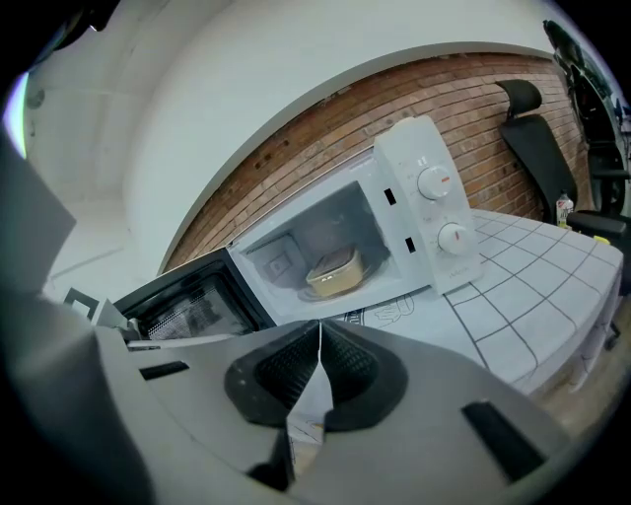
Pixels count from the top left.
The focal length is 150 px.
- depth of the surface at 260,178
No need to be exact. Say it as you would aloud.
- seventy-two centimetres
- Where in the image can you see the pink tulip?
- not in view
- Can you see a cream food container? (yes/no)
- yes
